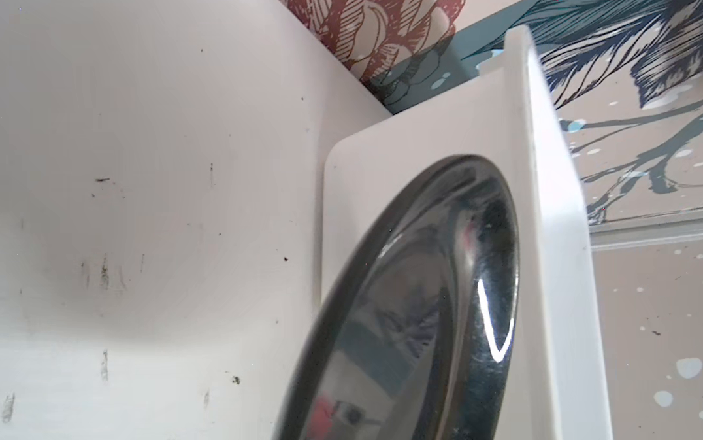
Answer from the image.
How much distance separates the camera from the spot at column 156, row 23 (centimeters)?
~22.7 centimeters.
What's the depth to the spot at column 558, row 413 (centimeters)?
~20.7 centimeters.
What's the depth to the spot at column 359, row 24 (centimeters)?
~40.1 centimeters.
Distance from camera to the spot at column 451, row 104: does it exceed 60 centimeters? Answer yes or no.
No.
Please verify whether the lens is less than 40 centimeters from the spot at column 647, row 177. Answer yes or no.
No.
